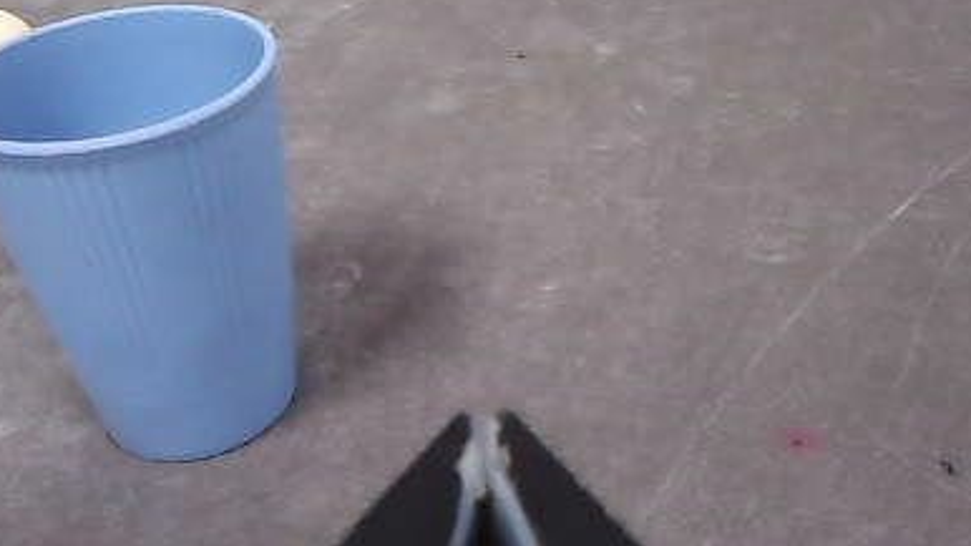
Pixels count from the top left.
the cup grip opening (centimetres): 7
length (the cup) (centimetres): 12
depth at the cup (centimetres): 27
